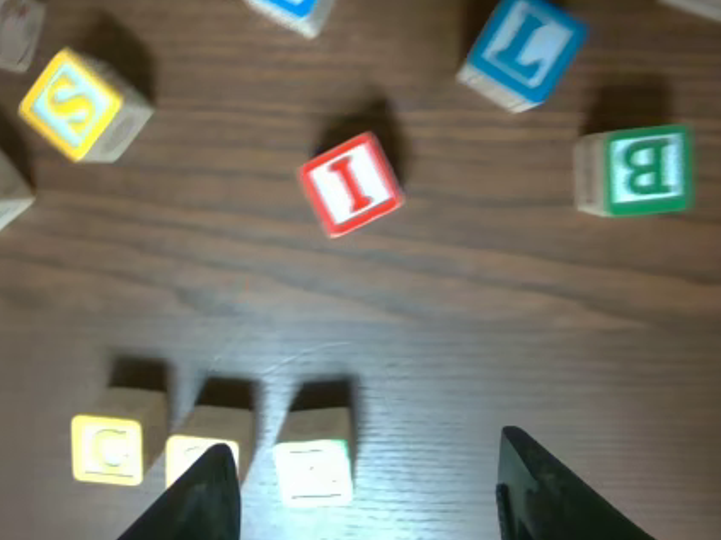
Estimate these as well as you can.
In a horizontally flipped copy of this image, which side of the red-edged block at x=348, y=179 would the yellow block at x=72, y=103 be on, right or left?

Right

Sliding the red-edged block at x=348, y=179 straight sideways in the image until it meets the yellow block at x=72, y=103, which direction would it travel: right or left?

Left

